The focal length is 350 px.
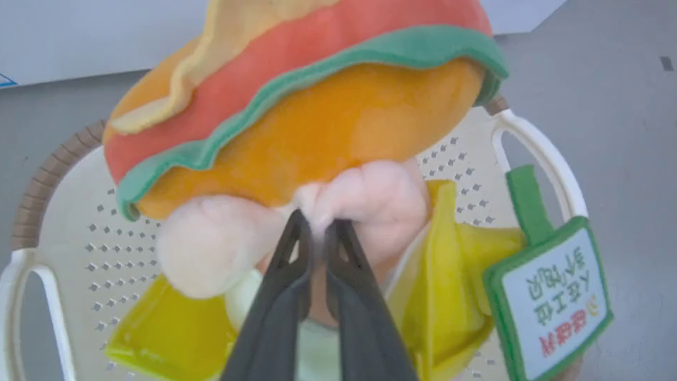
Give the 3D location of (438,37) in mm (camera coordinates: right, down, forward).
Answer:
(25, -38, 87)

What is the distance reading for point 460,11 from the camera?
0.304 feet

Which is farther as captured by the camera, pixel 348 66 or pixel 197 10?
pixel 197 10

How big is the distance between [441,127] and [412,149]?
12 millimetres

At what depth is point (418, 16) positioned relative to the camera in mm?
87

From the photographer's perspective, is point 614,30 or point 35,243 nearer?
point 35,243

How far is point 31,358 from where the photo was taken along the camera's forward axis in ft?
0.953

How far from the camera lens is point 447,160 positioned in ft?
0.893

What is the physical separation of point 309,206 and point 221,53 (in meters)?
0.047

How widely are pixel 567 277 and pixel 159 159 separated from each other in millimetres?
125

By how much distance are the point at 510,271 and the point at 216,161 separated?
86mm

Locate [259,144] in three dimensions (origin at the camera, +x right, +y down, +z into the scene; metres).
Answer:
(-0.022, -0.013, 0.096)

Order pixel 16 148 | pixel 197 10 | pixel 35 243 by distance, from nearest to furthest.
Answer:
1. pixel 35 243
2. pixel 197 10
3. pixel 16 148

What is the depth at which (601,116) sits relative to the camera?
419 millimetres

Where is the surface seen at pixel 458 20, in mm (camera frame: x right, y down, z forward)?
(31, -44, 92)

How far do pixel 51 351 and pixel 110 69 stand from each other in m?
0.266

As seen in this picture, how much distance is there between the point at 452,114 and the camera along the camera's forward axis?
103 millimetres

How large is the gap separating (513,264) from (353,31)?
0.073 meters

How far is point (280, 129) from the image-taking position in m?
0.094

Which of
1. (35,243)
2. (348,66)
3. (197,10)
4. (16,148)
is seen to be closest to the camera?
(348,66)

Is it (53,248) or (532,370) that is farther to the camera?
(53,248)

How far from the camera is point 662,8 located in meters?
0.467

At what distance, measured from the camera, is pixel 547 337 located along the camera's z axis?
0.094 m
